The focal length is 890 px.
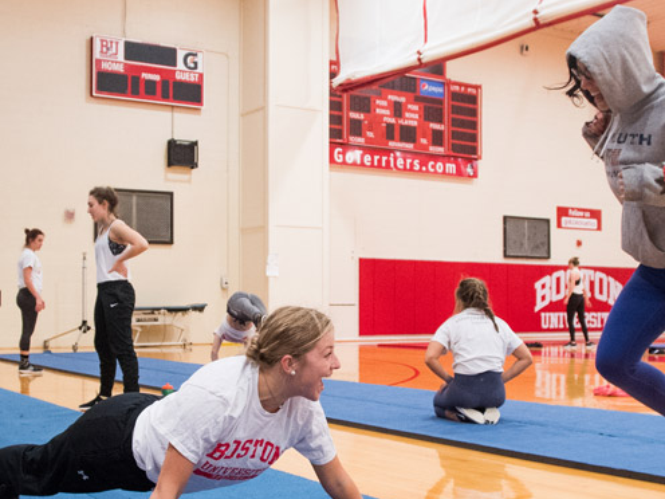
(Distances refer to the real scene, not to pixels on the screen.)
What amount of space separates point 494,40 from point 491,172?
23.7 ft

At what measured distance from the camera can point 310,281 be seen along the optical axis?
43.9 ft

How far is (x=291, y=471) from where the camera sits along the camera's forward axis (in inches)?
151

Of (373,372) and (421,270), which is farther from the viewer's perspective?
(421,270)

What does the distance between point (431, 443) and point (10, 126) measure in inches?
386

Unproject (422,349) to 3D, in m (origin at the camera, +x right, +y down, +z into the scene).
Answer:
(1.33, 1.46, 12.80)

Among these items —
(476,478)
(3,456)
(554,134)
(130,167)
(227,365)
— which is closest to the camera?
(227,365)

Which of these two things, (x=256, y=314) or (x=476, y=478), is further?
(x=256, y=314)

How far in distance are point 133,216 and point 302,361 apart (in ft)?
37.7

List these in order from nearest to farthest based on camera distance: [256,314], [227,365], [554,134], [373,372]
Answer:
[227,365]
[256,314]
[373,372]
[554,134]

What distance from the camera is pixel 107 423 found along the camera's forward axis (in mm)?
2471

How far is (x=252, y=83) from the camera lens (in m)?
13.8

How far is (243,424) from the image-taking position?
217 cm

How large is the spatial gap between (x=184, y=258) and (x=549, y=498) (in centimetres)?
1082

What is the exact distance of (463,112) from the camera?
15863 mm

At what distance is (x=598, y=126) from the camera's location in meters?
2.68

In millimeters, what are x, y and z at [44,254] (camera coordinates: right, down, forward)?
(-3921, 80, 12652)

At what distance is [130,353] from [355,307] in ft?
30.8

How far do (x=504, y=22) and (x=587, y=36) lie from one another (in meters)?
6.90

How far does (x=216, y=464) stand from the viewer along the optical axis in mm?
2255

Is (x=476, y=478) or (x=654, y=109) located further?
(x=476, y=478)

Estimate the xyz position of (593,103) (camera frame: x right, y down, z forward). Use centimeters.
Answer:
(78, -44, 262)

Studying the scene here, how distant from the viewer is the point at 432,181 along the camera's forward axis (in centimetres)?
1566
